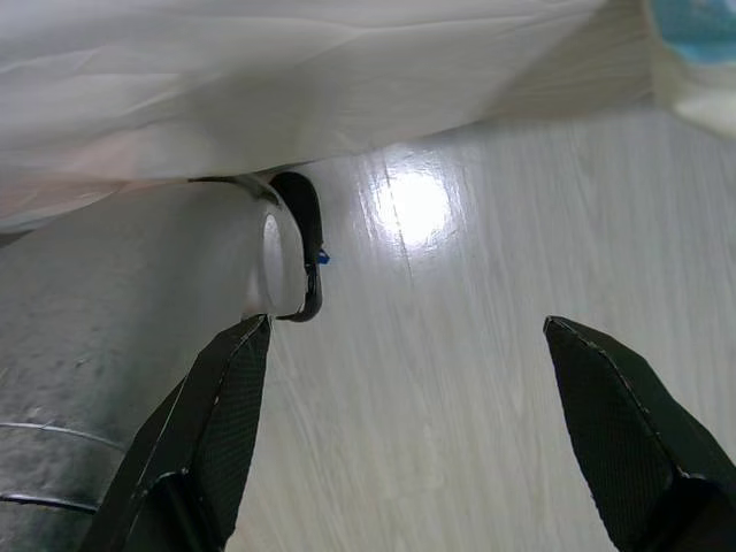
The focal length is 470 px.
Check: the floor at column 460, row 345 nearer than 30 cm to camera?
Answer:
no
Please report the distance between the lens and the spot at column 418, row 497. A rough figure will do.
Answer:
69 cm
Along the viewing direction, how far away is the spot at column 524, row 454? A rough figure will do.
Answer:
69 cm
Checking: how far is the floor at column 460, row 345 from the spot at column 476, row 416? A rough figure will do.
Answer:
11 cm
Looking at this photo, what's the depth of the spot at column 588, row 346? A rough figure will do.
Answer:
9 cm
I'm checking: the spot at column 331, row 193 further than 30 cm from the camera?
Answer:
yes
